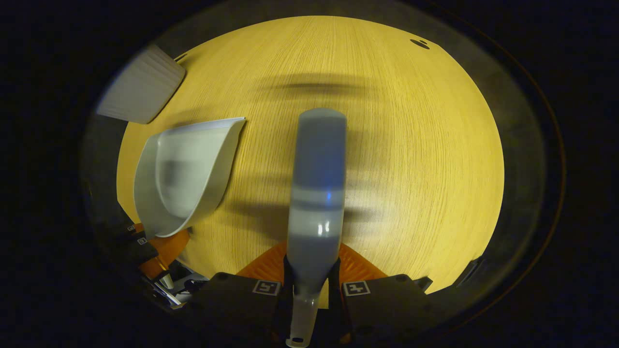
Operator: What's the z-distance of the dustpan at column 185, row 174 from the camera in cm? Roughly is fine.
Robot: Roughly 17 centimetres
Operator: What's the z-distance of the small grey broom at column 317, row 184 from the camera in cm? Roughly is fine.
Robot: Roughly 9 centimetres
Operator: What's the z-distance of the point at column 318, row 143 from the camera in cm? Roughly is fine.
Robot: Roughly 10 centimetres
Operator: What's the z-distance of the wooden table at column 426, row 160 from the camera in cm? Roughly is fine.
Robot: Roughly 14 centimetres
